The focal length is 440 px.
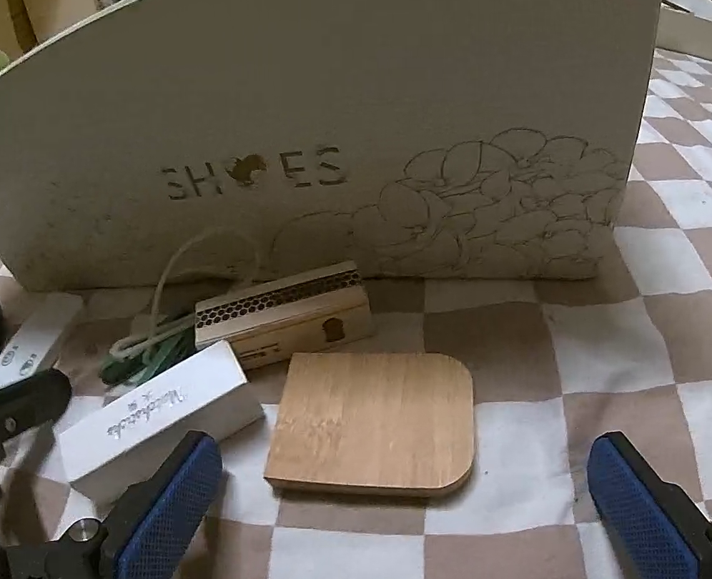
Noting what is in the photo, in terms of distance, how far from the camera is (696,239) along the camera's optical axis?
0.15 meters

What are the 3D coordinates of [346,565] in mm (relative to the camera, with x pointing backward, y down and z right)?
(-93, 67, -4)

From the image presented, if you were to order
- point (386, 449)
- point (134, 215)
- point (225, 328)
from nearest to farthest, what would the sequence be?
point (386, 449) → point (225, 328) → point (134, 215)

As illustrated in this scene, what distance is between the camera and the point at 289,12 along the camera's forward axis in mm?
95

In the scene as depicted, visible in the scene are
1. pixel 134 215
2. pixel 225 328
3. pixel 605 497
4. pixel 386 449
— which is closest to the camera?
pixel 605 497

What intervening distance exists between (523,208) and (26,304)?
245mm

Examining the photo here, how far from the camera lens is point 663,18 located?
0.31 m

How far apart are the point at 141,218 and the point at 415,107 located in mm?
110

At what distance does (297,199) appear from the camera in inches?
5.51

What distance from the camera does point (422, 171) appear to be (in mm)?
126

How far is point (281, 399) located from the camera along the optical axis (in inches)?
4.87

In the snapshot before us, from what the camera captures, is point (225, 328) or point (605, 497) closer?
point (605, 497)

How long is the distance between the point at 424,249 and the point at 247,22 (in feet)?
0.30

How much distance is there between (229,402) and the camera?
116mm

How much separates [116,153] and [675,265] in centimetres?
21.1

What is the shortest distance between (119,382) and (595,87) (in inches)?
7.11

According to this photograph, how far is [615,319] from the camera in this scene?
128 mm

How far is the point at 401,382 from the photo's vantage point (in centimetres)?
12.1

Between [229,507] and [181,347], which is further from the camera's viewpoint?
[181,347]

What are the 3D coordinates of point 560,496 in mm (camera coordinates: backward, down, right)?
(-93, 52, 50)

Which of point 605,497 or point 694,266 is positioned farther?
point 694,266

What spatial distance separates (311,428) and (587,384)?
0.08m

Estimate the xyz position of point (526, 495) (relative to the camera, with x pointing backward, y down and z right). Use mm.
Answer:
(-96, 51, 42)
